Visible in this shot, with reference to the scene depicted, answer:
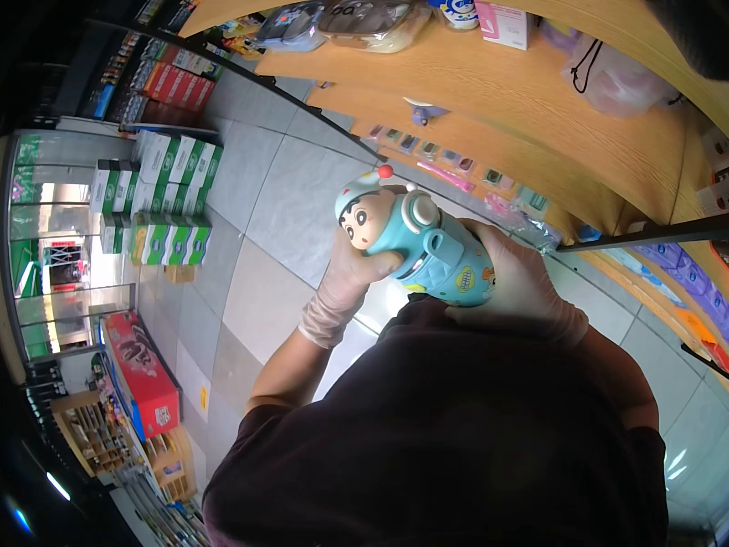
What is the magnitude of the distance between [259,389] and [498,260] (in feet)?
1.097

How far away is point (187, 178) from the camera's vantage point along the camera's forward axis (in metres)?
1.819

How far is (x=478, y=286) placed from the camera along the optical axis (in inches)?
10.15

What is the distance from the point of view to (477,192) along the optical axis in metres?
1.088

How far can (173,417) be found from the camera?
2480 mm

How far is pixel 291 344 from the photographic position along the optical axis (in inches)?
13.16

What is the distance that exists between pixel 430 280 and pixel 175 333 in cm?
304.8

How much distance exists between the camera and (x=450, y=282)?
0.832 ft

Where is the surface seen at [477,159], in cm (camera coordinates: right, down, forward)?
(28.5, -29.6, 63.6)

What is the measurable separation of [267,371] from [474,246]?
297 millimetres

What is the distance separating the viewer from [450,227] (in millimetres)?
247

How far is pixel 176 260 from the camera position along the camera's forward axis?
188.8cm

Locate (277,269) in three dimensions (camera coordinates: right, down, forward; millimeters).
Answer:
(-583, -28, 1813)

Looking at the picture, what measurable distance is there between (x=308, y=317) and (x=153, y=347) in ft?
11.934

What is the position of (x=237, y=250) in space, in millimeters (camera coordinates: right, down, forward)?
(-946, -175, 1923)

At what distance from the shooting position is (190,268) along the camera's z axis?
210.1cm

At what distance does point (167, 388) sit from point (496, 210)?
3503 mm

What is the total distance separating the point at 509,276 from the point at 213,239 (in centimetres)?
224.9
